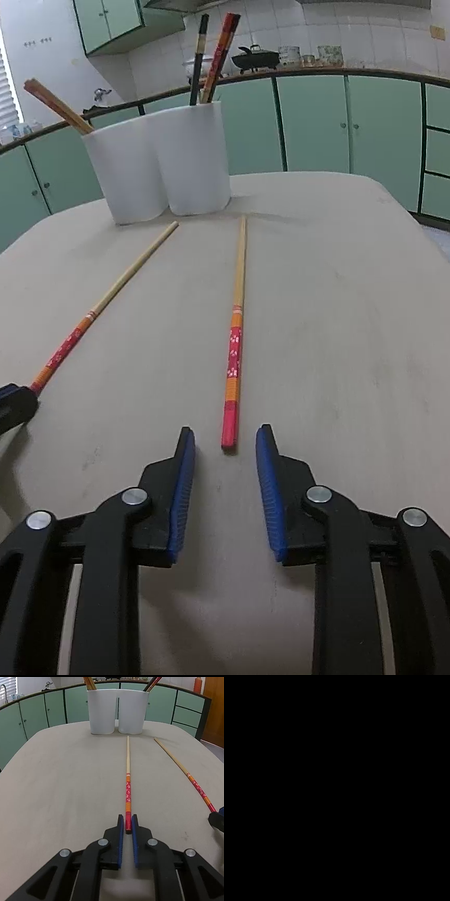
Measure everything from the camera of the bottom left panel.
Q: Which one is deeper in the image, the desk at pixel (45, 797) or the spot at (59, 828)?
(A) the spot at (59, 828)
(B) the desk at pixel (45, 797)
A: (B)
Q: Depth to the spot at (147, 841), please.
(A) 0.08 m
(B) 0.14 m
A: (A)
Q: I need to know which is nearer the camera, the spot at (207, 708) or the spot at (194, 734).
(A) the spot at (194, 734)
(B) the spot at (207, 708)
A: (B)
